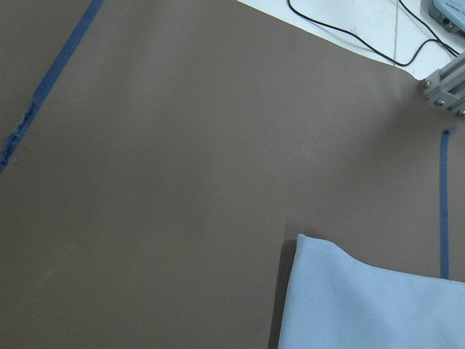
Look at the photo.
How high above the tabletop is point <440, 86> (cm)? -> 2.8cm
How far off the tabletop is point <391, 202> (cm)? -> 0.0cm
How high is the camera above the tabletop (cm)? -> 26.9cm
